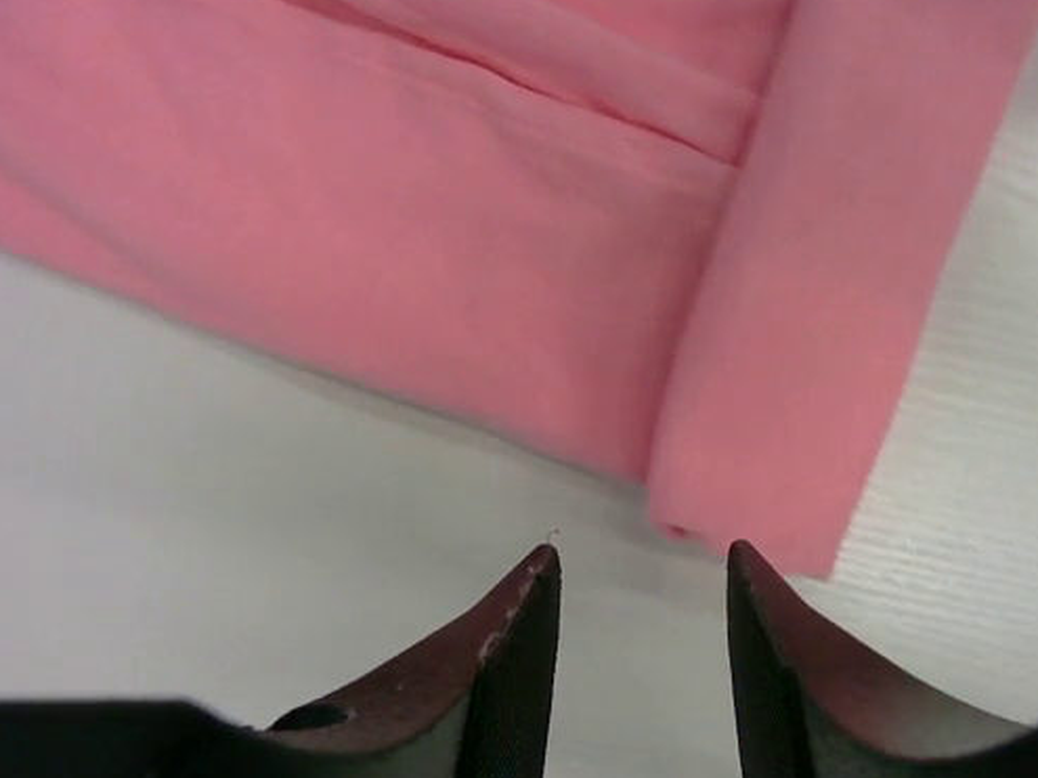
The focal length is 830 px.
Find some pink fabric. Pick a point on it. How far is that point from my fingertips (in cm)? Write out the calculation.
Where the fingertips would meet: pixel (635, 561), depth ≈ 14.9 cm
Pink fabric: pixel (621, 208), depth ≈ 20.9 cm
Ahead = object depth − fingertip depth = 20.9 − 14.9 = 6.0 cm
Right of the fingertips ≈ -0.4 cm
Down from the fingertips ≈ -8.2 cm
Distance = √(ahead² + right² + down²) = √(6.0² + (-0.4)² + (-8.2)²) = 10.2 cm
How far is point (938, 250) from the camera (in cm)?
19.9
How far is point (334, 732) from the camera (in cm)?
6.8
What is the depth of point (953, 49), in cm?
19.6
